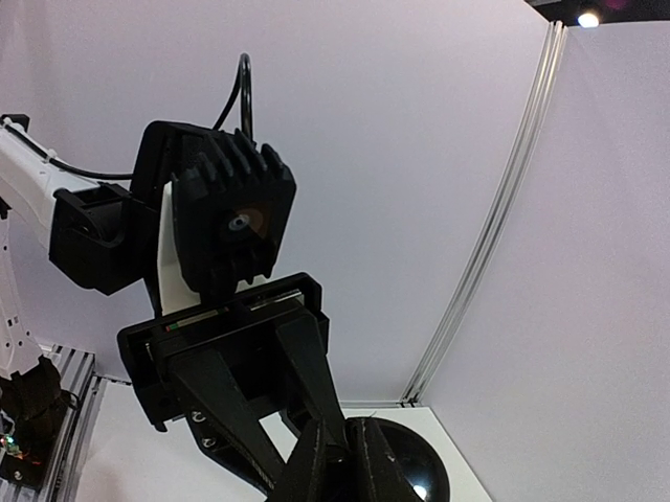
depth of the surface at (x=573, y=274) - 516 millimeters
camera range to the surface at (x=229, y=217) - 102 millimeters
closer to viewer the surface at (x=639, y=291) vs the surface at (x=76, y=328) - the surface at (x=639, y=291)
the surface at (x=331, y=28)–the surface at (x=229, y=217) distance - 505 millimeters
